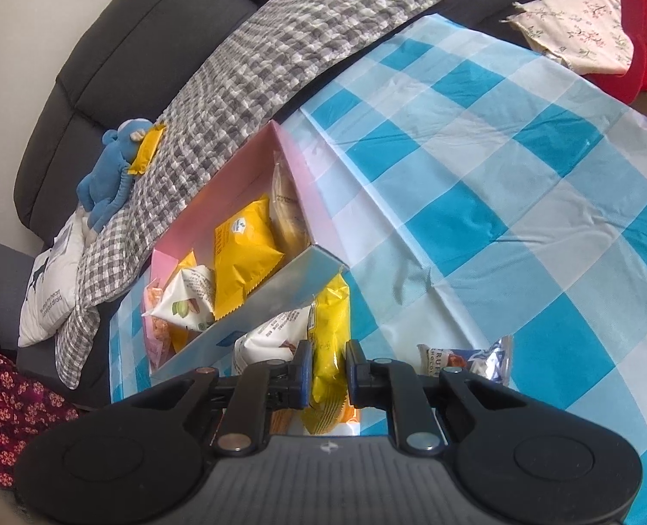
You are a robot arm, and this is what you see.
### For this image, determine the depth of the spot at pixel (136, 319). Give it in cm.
About 47.5 cm.

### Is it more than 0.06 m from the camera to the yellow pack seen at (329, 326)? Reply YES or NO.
YES.

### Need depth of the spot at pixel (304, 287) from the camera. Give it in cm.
About 24.5 cm.

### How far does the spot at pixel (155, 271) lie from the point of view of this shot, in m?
About 0.396 m.

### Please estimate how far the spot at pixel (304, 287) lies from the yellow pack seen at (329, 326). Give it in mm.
About 107 mm.

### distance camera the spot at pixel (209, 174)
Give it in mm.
About 439 mm.

